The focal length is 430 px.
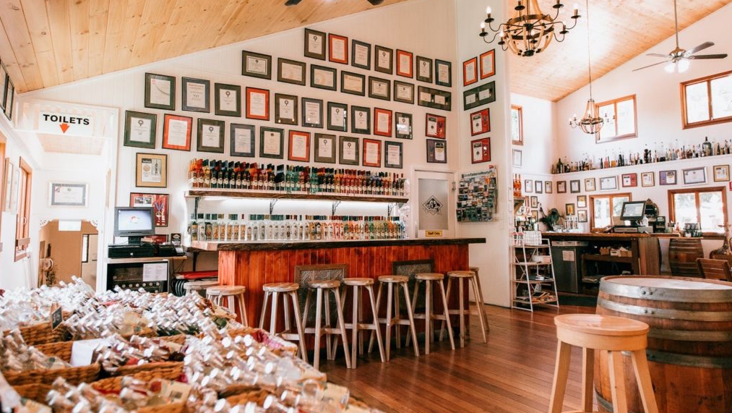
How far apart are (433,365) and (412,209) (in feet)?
11.6

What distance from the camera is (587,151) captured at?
1086 centimetres

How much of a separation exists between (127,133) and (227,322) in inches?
167

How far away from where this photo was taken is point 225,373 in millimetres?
1120

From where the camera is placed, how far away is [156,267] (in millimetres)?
4577

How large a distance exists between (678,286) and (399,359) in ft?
8.36

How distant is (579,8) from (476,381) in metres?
7.60

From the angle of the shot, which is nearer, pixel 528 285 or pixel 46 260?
pixel 528 285

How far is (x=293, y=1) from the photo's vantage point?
155 inches

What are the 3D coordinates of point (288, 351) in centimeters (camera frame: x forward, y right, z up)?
(137, -24, -46)

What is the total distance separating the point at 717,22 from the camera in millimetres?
8558

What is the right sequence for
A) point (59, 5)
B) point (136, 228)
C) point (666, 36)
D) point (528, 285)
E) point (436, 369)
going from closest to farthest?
point (59, 5) < point (436, 369) < point (136, 228) < point (528, 285) < point (666, 36)

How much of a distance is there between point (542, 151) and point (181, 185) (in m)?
9.14

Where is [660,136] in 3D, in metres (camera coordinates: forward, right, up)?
(9.40, 6.52, 1.56)

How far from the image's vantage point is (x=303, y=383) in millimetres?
1054

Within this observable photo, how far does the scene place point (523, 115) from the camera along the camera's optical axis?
10.7 m

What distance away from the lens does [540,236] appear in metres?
6.68

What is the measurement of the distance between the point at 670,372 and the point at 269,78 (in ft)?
18.1

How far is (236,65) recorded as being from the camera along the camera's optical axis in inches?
227

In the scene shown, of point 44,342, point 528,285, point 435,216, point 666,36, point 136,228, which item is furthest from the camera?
point 666,36

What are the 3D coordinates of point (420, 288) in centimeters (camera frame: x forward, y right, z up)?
(485, 61, -92)

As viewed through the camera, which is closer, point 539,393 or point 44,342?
point 44,342

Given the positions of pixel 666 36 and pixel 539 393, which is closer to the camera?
pixel 539 393
